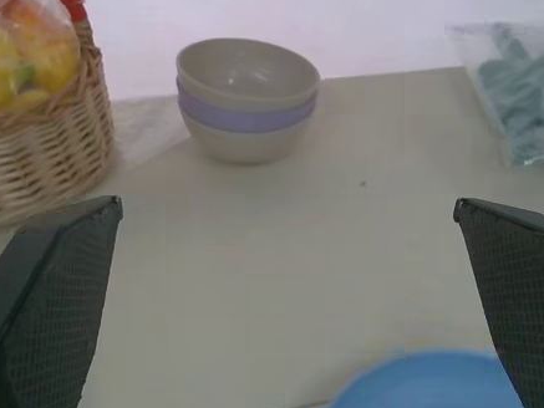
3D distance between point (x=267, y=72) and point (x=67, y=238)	445 mm.
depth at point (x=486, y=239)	97 mm.
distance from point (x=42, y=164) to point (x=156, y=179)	100 mm.
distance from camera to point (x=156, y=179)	447 mm.
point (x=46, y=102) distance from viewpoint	365 mm.
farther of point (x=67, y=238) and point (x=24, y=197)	Point (x=24, y=197).
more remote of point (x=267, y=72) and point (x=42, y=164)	Point (x=267, y=72).
